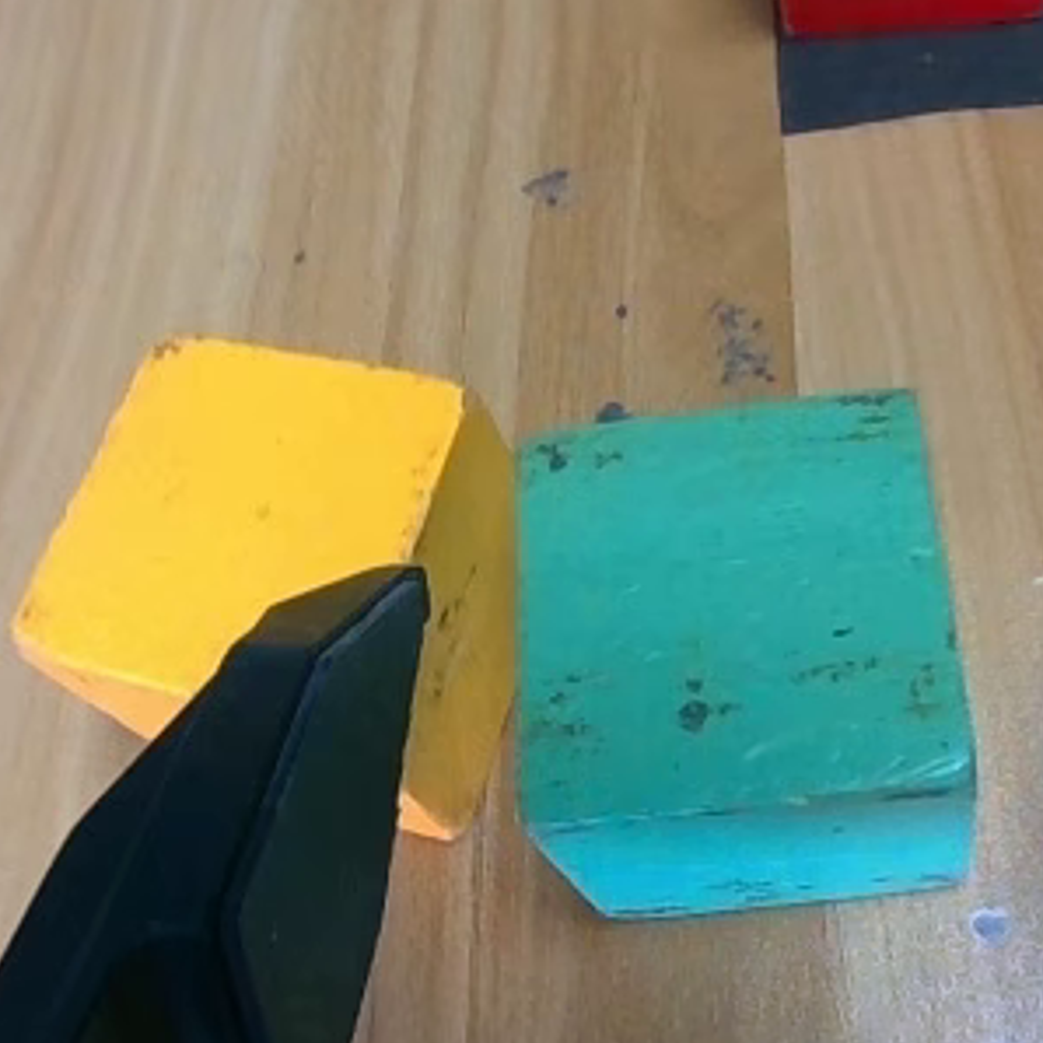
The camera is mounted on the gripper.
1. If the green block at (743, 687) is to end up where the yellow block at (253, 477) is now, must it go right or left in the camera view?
left
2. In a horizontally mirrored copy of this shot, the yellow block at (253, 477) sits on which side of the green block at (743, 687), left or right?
right
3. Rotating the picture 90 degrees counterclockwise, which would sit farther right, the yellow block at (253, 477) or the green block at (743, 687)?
the green block
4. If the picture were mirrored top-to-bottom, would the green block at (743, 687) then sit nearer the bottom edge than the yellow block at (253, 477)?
no
